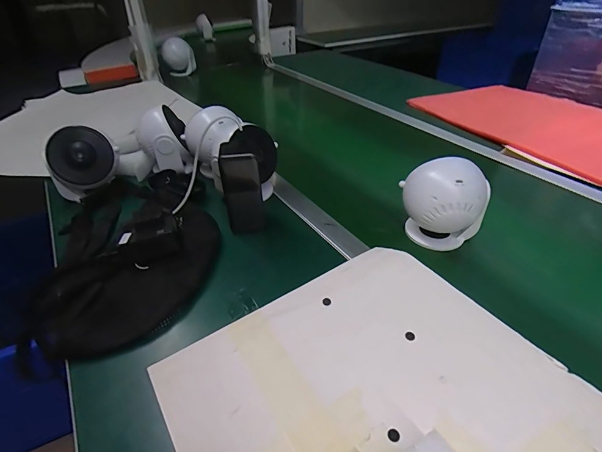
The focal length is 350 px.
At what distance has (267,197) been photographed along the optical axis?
0.611 metres

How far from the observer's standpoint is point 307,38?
1997 millimetres

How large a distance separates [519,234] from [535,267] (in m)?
0.113

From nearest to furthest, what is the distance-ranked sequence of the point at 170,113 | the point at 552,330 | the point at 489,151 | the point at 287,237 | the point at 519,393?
the point at 519,393 → the point at 287,237 → the point at 170,113 → the point at 489,151 → the point at 552,330

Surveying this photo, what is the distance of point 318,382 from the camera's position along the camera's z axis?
34.9 centimetres

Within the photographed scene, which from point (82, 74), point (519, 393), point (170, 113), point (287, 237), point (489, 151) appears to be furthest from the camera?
point (82, 74)

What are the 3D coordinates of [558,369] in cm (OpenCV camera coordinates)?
(25.6, 14.3, 34.7)

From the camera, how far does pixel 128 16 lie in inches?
43.84

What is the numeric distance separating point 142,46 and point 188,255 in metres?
0.937

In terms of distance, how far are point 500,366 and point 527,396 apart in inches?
1.30

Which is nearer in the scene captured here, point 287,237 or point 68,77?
point 287,237

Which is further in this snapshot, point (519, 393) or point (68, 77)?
point (68, 77)

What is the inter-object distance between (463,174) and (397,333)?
0.215m

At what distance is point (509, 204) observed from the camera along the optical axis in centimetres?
112.6

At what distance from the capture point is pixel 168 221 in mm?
501

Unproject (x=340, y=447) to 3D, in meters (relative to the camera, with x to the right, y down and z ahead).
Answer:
(0.034, 0.189, 0.298)

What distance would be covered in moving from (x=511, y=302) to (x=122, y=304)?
114.6cm

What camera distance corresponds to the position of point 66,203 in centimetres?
62.5

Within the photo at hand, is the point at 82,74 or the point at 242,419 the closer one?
the point at 242,419

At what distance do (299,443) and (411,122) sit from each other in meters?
0.747

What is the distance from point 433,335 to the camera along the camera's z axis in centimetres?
38.7

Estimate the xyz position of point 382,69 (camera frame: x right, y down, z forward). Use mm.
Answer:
(318, -611, 1360)

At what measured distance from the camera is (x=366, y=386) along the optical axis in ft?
1.129
